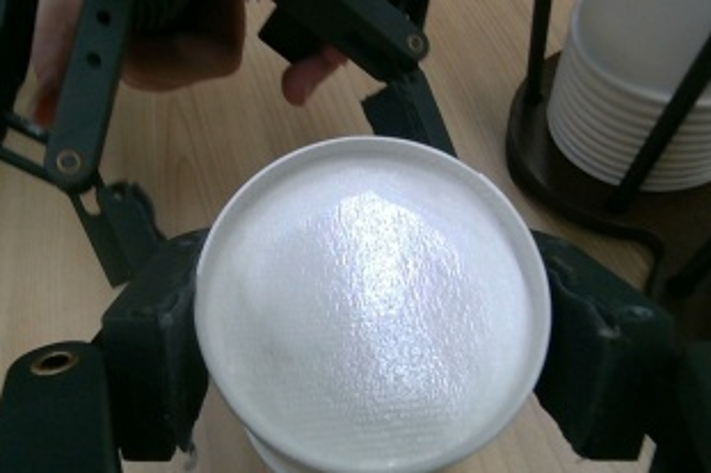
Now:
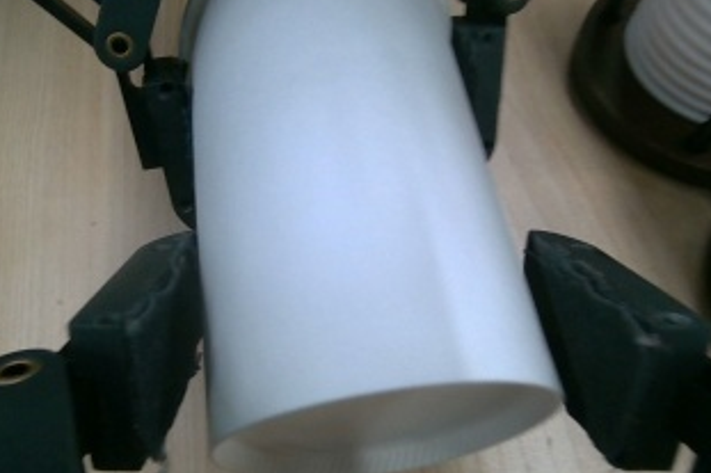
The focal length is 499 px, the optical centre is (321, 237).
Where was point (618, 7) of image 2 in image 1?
[538, 90]
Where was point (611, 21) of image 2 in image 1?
[534, 103]
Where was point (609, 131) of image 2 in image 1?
[543, 199]
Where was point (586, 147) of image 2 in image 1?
[526, 214]
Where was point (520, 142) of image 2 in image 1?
hidden
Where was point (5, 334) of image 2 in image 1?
hidden
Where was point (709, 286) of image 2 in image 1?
hidden
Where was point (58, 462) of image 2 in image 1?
on the gripper
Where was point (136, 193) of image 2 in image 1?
hidden
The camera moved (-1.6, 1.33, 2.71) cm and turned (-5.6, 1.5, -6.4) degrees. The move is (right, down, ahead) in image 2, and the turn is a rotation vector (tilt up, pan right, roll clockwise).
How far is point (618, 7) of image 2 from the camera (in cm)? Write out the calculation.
Match in image 1: (538, 90)
Lens distortion: small
Corrected for the turn = (538, 90) rotated by (5.6, -1.5, 6.4) degrees = (547, 63)
Parallax in x = 547 - 618 = -71 px
Pixels from centre = 547 - 321 = 226 px
Depth = (focal length * move right - pixels from centre * move ahead) / parallax = (499 * (-1.6) - 226 * 2.71) / (-71) = (-798.4 - 612.46) / (-71) = -1410.86 / (-71) = 19.9 cm
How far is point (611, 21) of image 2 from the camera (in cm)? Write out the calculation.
Match in image 1: (534, 103)
Lens distortion: small
Corrected for the turn = (534, 103) rotated by (5.6, -1.5, 6.4) degrees = (541, 76)
Parallax in x = 541 - 611 = -70 px
Pixels from centre = 541 - 321 = 220 px
Depth = (focal length * move right - pixels from centre * move ahead) / parallax = (499 * (-1.6) - 220 * 2.71) / (-70) = (-798.4 - 596.2) / (-70) = -1394.6 / (-70) = 19.9 cm
